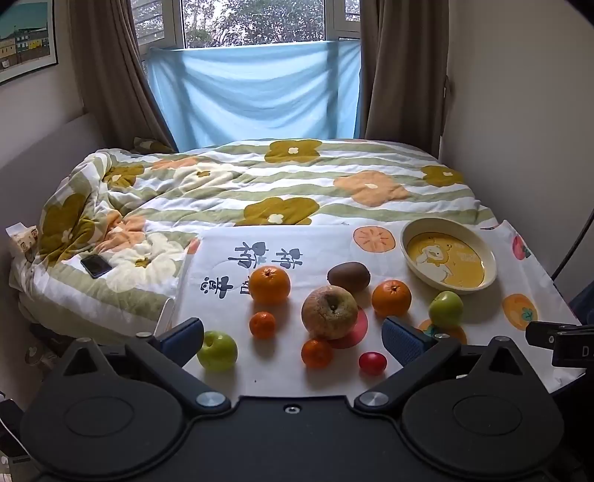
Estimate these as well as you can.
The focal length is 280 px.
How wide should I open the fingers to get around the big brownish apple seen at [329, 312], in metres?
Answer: ~0.071 metres
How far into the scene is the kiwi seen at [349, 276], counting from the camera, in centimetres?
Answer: ~41.2 centimetres
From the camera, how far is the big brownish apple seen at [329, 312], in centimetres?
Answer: ~33.2 centimetres
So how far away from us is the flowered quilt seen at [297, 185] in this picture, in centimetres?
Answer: ~103.3 centimetres
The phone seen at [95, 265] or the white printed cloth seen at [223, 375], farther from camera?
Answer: the phone
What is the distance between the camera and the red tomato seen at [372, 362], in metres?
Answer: ~0.313 metres
